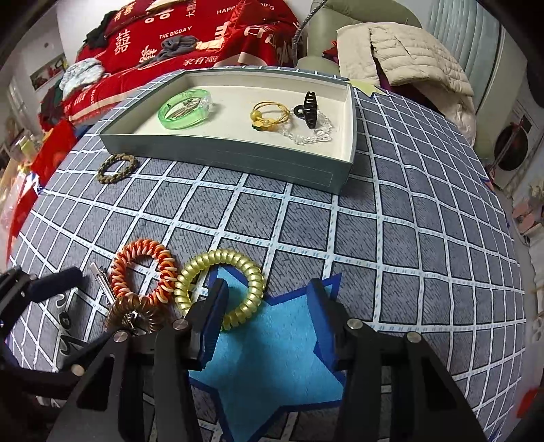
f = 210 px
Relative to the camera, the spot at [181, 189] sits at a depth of 17.0 centimetres.
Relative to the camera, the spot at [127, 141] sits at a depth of 17.7 centimetres.
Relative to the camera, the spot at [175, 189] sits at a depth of 17.0 centimetres.
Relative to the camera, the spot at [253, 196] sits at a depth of 16.4 centimetres.
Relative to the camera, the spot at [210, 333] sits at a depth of 7.7 centimetres.
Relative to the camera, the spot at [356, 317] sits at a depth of 11.6 centimetres.
